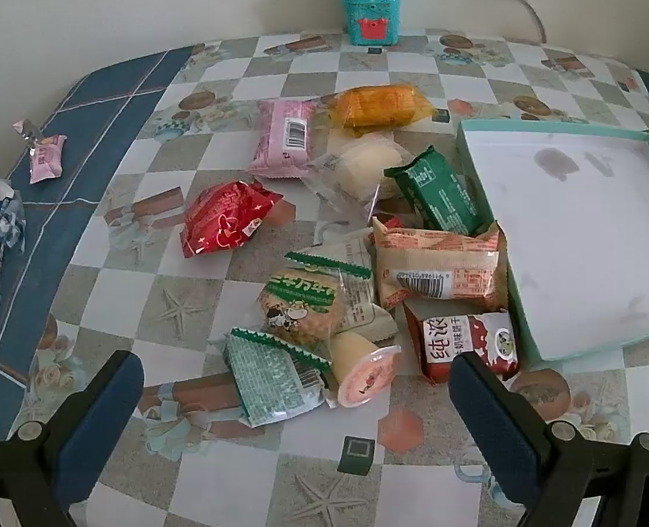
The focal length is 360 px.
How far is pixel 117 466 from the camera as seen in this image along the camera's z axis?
0.664ft

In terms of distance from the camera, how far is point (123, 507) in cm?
18.4

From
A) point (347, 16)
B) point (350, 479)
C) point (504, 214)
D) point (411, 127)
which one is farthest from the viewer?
point (347, 16)

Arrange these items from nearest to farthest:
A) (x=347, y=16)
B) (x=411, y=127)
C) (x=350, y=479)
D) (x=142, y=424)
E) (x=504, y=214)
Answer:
(x=350, y=479)
(x=142, y=424)
(x=504, y=214)
(x=411, y=127)
(x=347, y=16)

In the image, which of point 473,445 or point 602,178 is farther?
point 602,178

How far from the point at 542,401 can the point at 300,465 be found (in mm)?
170

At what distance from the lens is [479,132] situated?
31.5 cm

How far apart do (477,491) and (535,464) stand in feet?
0.546

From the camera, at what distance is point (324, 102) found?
385 mm

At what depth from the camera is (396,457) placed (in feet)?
0.658

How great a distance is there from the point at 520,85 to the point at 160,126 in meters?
0.473

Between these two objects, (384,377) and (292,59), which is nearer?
(384,377)

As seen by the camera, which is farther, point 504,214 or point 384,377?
point 504,214

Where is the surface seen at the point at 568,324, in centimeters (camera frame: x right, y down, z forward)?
(18.8, 4.7, 22.9)

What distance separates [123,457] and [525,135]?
1.507 ft

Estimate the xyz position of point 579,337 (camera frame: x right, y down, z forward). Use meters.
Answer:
(0.196, 0.058, 0.223)

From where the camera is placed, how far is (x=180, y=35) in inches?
19.96

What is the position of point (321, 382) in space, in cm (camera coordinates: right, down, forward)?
(-0.1, 7.1, 20.8)

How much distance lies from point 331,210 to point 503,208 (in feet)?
0.497

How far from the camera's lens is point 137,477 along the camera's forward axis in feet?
0.651

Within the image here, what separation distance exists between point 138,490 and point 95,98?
591mm

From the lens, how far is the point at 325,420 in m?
0.218

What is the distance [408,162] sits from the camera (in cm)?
30.3
